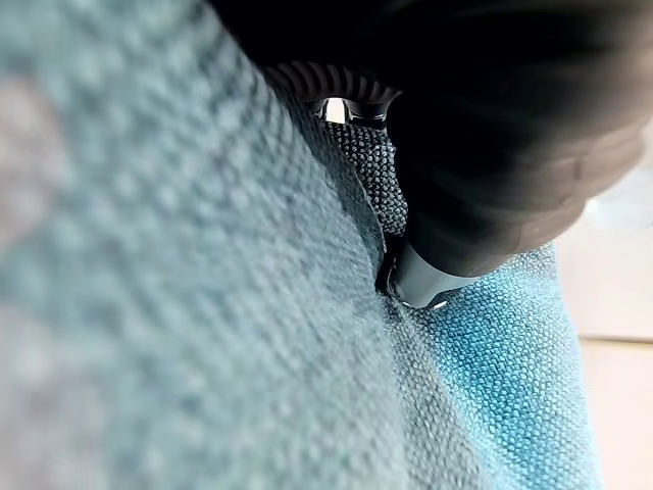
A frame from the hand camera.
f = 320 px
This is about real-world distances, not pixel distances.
distance the point at (395, 297) and the point at (540, 198)
Tell me briefly.
=> ~1.8 in
What distance is the point at (333, 452) from the camera at? Tell me briefly.
=> Roughly 2.4 in.
Nearer to camera: the point at (260, 211), or the point at (345, 87)? Tell me briefly.
=> The point at (260, 211), by the look of it.
Could you tell me how far apart the point at (333, 452) and the point at (448, 325) really are? Tell me briefly.
=> approx 2.3 in
Please tell me whether the point at (479, 207) or the point at (448, 325) is farther from the camera. Tell me briefly.
=> The point at (448, 325), I'd say.
Distance of the point at (260, 211) relative to the point at (479, 207)? Tell me briefly.
=> It comes to 1.7 in.
